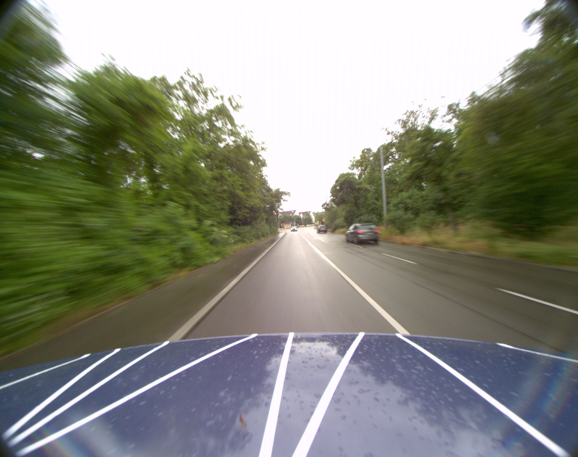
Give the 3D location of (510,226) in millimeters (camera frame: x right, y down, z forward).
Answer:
(8353, -61, 7722)

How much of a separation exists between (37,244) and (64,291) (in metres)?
0.84

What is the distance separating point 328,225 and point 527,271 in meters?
41.3

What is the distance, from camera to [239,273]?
23.7ft

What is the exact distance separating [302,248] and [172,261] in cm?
943

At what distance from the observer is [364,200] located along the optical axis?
28.8 metres

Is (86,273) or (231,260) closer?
(86,273)

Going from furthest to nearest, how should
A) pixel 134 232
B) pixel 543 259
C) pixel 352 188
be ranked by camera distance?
pixel 352 188 → pixel 543 259 → pixel 134 232

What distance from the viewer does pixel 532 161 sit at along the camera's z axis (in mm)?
6874

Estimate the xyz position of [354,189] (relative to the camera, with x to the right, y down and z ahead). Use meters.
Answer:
(8.51, -5.04, 26.76)

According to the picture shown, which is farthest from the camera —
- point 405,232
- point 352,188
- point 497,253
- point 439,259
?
point 352,188

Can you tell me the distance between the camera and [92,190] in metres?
5.49

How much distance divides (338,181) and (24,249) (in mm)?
28252

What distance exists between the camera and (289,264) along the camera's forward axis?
9031 millimetres

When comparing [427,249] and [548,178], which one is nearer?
[548,178]

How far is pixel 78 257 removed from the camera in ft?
11.8

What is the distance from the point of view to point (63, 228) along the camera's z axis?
3935mm

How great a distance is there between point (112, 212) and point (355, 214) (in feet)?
79.1

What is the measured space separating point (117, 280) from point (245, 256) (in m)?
6.93

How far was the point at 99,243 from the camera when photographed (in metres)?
4.51

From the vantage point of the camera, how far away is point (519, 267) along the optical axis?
6758 millimetres

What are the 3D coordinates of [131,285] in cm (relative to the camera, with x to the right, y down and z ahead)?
(-367, 131, 491)

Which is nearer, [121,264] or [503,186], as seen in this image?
[121,264]
